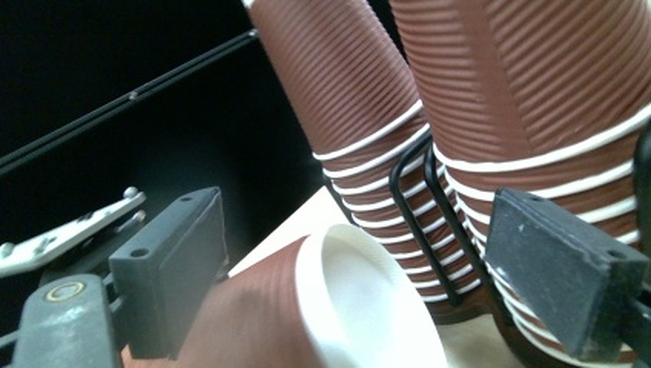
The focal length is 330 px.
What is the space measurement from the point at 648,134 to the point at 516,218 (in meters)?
0.061

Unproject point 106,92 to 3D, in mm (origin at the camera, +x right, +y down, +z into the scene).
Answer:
(-680, -289, 1035)

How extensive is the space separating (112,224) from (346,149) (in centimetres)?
14.5

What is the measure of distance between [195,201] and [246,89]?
51.27 inches

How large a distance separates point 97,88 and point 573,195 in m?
1.237

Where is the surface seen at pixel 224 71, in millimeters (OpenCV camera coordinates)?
(-376, -431, 1259)

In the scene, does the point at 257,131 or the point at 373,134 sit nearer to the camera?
the point at 373,134

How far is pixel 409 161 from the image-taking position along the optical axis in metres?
0.198

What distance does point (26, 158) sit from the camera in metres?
0.920

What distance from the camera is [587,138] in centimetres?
10.9

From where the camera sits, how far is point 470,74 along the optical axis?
4.65 inches

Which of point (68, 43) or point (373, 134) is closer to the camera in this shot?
point (373, 134)

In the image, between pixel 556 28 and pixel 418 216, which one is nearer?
pixel 556 28

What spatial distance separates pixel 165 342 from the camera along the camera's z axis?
7.0cm

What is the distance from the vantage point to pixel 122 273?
0.064 metres

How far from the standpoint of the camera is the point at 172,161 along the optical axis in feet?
3.756

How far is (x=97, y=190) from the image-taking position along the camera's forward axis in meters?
1.014

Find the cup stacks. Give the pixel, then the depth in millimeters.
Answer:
(538,115), 110 millimeters
